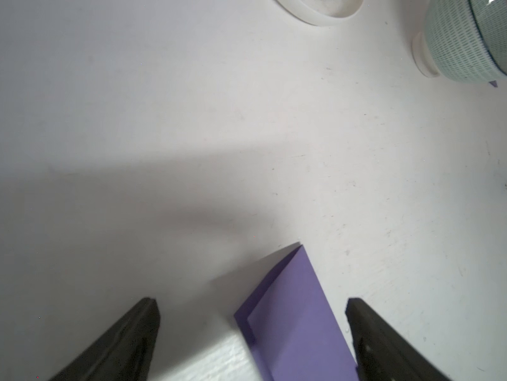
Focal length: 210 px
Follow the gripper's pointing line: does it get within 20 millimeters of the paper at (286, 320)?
No
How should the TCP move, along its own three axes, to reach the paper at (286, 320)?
19 millimeters to the right; 38 millimeters down; 19 millimeters forward
